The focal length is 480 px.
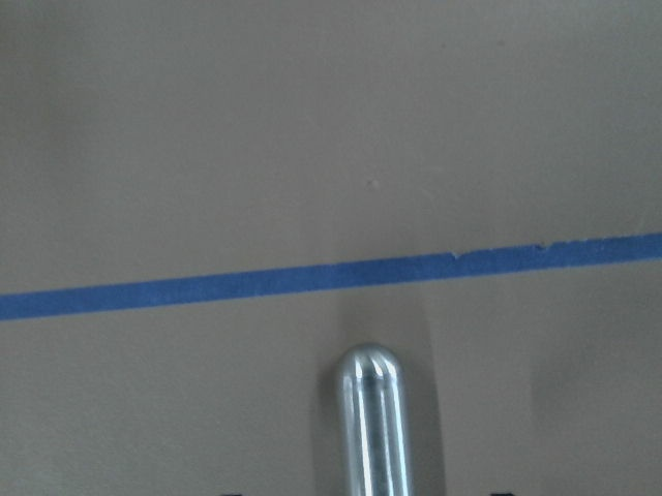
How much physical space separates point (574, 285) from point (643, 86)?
7.8 centimetres

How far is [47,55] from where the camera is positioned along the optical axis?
18.0cm

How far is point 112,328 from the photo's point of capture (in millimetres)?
181

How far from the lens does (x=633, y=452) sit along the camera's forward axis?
17.8 centimetres

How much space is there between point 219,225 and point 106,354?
0.065m

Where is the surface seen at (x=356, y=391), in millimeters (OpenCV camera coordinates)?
(9, 50, 170)

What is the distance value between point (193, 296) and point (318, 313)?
0.047 m

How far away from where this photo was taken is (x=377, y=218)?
17.9cm

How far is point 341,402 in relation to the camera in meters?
0.175

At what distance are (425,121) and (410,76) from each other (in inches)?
0.69

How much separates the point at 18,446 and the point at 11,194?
0.315 ft

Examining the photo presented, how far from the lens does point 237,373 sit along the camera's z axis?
180 millimetres

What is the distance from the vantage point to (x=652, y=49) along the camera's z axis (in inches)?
6.97

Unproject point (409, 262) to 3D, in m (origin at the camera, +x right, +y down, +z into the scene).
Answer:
(0.029, 0.004, 0.179)

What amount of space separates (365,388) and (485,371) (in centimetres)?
4.6

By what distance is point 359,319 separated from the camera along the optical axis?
0.588ft

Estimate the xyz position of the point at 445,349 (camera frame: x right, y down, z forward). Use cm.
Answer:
(4.2, 3.7, 17.9)

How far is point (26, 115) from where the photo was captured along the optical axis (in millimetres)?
181
